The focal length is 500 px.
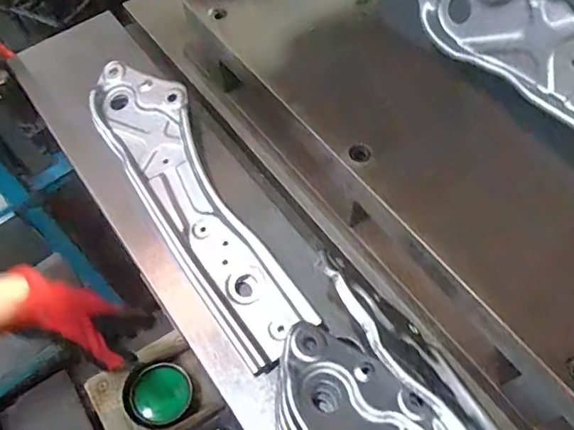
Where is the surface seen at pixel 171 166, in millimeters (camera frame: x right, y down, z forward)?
(-137, -58, 597)

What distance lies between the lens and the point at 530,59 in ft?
1.392

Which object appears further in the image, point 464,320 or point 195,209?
point 195,209

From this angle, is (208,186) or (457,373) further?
(208,186)

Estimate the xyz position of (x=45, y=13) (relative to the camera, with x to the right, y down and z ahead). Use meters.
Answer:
(-1.151, -0.961, 2.404)

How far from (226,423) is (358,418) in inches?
9.77

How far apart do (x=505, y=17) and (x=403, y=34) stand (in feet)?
0.436

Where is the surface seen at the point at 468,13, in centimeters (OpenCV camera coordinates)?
(16.5, -18.3, 45.7)

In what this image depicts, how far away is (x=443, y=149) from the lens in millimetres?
600

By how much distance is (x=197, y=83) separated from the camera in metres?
0.666

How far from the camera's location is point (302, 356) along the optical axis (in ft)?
1.391

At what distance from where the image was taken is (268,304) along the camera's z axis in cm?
51.2

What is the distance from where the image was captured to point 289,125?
0.614m

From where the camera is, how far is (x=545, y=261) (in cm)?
58.6

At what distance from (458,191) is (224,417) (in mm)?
393

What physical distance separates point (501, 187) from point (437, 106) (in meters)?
0.122

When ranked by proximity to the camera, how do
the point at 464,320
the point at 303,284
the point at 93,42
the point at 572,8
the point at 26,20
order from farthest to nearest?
the point at 26,20
the point at 93,42
the point at 303,284
the point at 464,320
the point at 572,8

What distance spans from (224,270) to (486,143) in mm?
332

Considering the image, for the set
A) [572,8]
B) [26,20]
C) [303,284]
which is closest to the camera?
[572,8]

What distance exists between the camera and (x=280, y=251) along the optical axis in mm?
575

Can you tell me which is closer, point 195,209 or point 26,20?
point 195,209

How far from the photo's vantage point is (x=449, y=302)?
48.4 cm

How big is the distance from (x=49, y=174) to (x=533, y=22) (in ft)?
2.703
